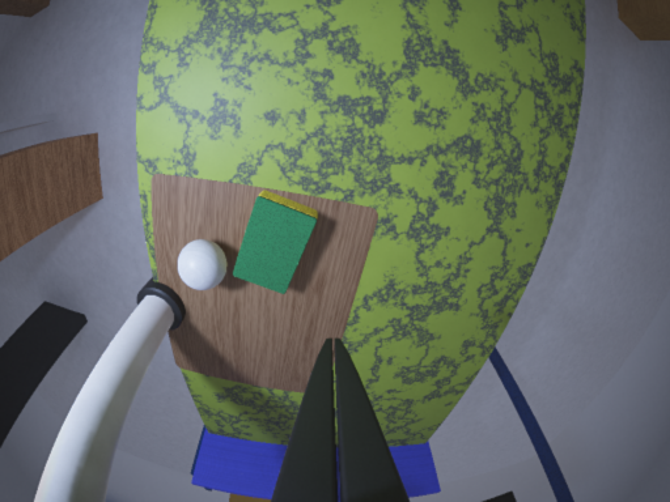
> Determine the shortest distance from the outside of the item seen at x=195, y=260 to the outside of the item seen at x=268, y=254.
1 cm
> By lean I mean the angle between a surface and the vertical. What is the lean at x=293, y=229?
90°
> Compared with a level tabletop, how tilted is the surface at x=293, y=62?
0°
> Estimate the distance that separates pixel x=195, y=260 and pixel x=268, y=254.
9 cm
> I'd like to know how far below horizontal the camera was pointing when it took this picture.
63°
